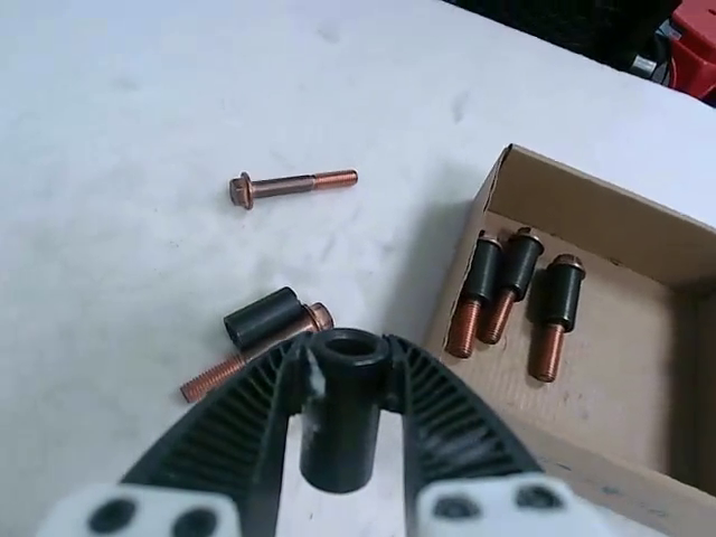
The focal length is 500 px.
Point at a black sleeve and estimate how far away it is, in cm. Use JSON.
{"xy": [339, 431], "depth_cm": 12.1}
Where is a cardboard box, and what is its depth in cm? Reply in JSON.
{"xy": [605, 213], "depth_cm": 28.0}
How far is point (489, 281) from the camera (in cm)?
26.3
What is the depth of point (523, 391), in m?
0.253
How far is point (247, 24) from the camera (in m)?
0.358
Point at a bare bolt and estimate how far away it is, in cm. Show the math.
Position in the image: (294, 185)
Opposite edges: (229, 191), (336, 188)
Size in pixels = √((336 − 229)² + (191 − 188)²) = 107 px
Actual size ≈ 6.1 cm
Distance = focal length × actual size ÷ size in pixels = 500 × 6.1 ÷ 107 = 28.5 cm
